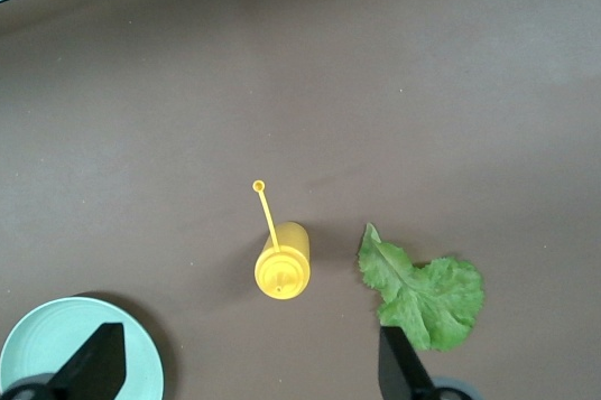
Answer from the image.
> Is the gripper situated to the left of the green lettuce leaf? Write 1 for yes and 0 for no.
1
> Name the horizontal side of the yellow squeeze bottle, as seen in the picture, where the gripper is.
left
